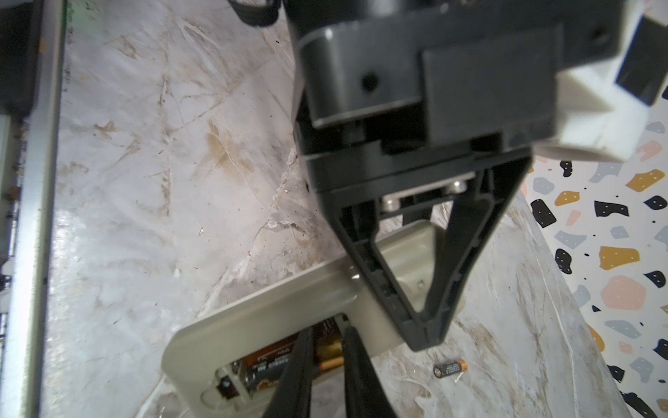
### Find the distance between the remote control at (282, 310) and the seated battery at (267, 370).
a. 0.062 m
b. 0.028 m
b. 0.028 m

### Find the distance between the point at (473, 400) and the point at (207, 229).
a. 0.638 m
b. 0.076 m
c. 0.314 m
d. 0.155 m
c. 0.314 m

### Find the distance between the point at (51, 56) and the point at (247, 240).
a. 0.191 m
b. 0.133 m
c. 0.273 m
a. 0.191 m

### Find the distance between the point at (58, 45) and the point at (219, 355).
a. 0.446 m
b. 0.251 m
b. 0.251 m

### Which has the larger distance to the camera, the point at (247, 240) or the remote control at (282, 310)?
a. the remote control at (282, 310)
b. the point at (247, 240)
b. the point at (247, 240)

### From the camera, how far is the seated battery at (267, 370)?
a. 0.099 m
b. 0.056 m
a. 0.099 m

